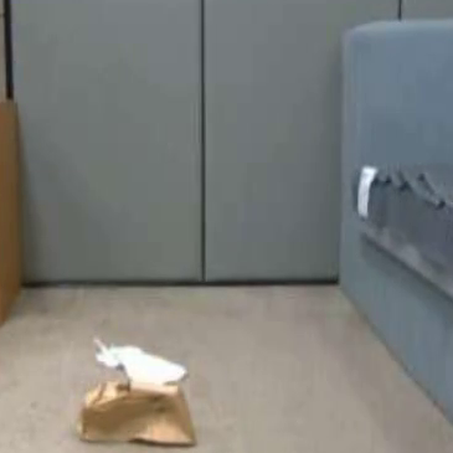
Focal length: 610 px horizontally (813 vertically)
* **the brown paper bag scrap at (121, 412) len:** 18 cm
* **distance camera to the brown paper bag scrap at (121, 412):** 102 cm
